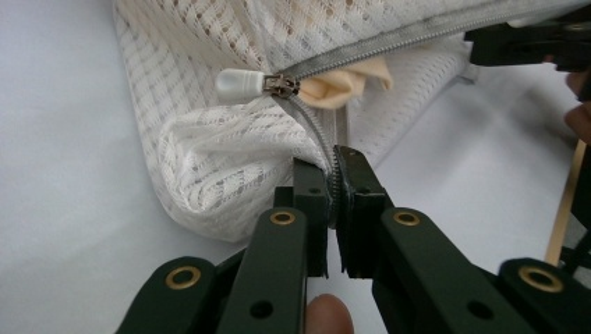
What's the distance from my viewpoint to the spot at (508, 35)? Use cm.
20.3 cm.

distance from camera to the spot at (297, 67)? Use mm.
125 mm.

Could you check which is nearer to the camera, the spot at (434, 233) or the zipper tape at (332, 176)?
The spot at (434, 233).

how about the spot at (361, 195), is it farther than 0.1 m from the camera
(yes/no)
No.

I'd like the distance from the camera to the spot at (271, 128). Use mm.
97 mm.

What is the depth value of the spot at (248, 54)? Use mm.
126 mm.

